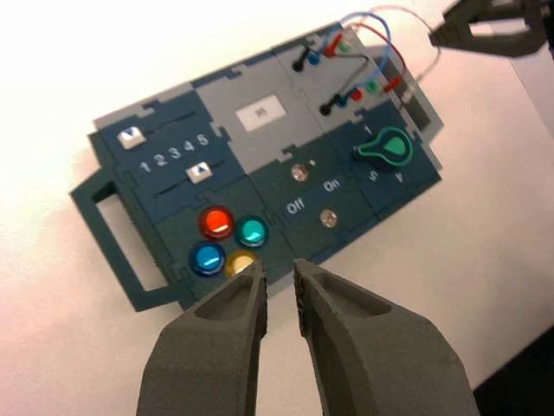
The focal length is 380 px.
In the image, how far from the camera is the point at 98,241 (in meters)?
0.31

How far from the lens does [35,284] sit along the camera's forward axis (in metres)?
0.36

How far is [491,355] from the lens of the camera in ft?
1.66

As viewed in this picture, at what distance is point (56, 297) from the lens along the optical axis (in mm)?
362

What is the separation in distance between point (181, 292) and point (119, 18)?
33.3 cm

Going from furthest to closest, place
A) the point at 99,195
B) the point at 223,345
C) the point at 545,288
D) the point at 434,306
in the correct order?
the point at 545,288
the point at 434,306
the point at 99,195
the point at 223,345

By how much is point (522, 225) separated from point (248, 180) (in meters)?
0.44

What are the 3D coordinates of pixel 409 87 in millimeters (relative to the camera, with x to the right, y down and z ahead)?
(144, -132, 419)

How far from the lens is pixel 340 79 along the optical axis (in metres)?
0.43

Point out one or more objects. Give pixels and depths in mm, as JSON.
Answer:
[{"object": "box", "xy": [262, 186], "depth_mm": 368}]

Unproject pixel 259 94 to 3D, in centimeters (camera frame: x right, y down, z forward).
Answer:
(-1.9, -11.8, 39.1)

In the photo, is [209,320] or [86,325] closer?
[209,320]

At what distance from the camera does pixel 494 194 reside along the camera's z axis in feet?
1.86

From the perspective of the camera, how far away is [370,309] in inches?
3.69

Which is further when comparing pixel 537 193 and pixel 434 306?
pixel 537 193

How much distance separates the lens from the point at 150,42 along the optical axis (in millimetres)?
441

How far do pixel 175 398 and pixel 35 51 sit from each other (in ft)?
1.52

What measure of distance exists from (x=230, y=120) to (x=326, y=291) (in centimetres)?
29.5
